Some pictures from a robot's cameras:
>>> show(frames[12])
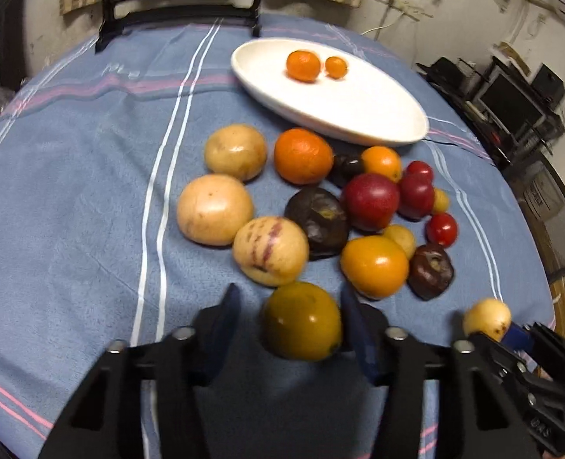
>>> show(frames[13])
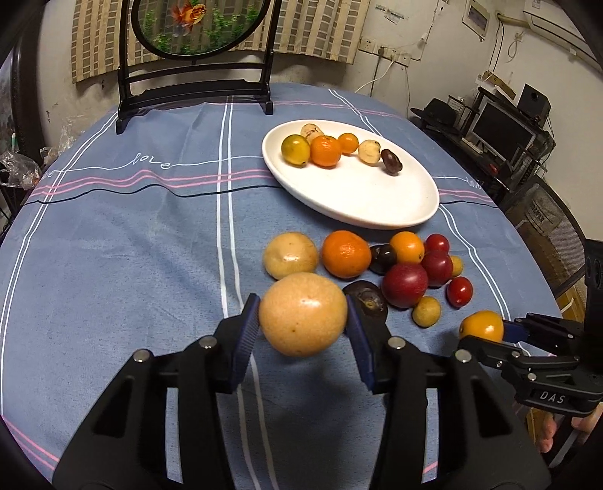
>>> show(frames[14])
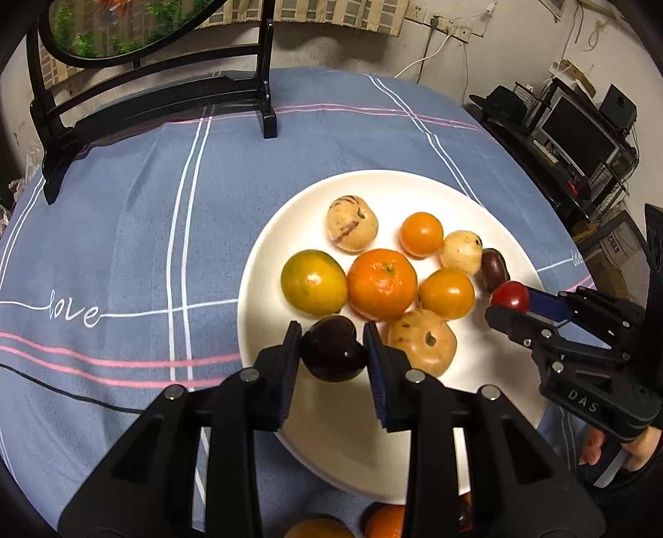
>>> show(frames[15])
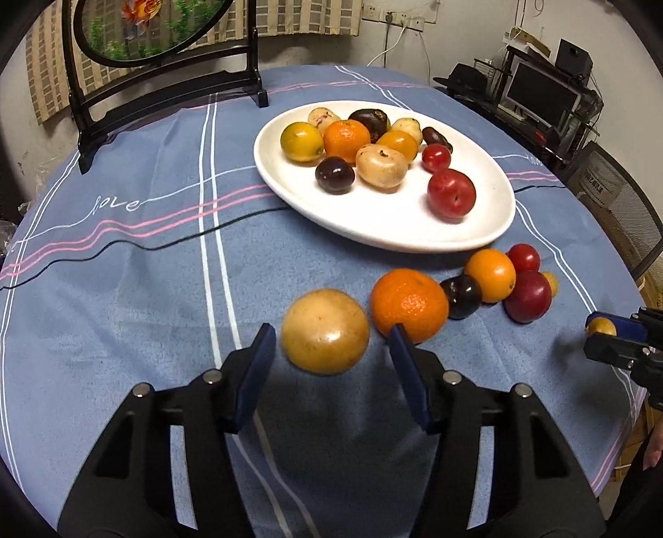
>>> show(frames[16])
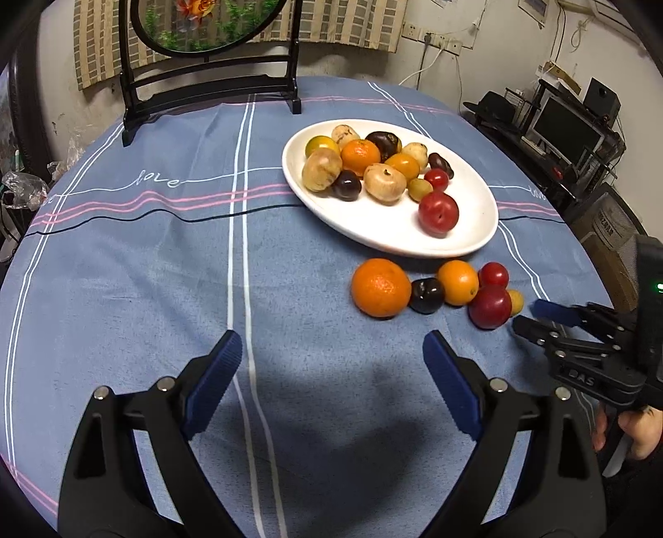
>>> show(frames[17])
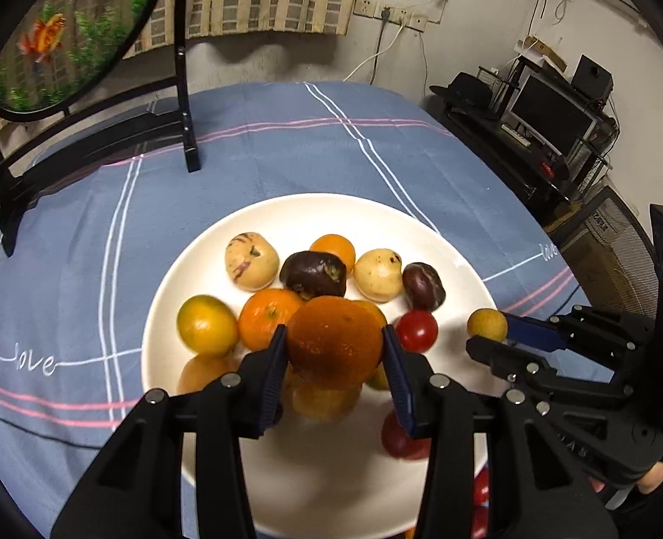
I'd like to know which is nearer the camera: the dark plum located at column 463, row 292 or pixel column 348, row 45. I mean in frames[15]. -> the dark plum located at column 463, row 292
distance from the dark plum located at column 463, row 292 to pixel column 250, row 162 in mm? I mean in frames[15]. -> 224mm
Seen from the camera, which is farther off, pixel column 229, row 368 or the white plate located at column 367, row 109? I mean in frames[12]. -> the white plate located at column 367, row 109
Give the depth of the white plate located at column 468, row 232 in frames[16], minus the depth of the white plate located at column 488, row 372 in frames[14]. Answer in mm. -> 85mm
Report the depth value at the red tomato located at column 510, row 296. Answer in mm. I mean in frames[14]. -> 141mm
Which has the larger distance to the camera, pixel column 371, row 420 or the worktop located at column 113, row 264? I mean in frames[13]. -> the worktop located at column 113, row 264
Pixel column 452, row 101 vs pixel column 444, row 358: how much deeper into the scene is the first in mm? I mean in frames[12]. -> 770mm
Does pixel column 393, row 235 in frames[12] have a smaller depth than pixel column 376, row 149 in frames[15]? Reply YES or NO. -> YES
